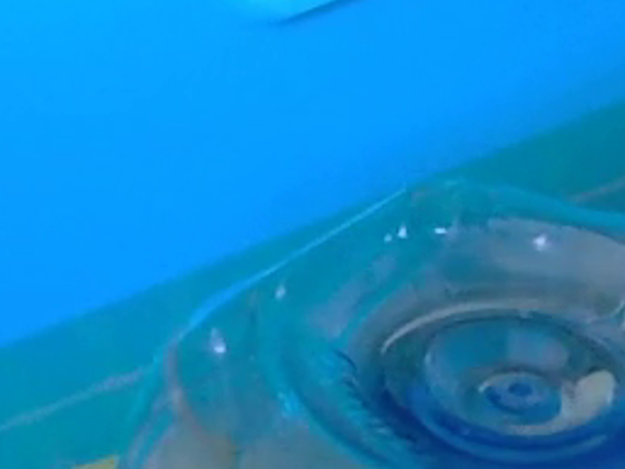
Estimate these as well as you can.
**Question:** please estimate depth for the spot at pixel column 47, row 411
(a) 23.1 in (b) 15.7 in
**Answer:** b

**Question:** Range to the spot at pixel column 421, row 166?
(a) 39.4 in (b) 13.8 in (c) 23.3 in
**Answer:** b

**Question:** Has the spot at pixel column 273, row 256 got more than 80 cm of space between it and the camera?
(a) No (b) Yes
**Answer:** a

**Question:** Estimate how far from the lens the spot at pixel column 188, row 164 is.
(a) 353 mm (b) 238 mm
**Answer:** a

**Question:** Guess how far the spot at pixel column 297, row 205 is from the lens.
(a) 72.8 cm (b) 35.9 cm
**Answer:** b

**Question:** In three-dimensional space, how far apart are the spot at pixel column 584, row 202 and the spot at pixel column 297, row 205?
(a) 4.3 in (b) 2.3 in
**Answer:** a

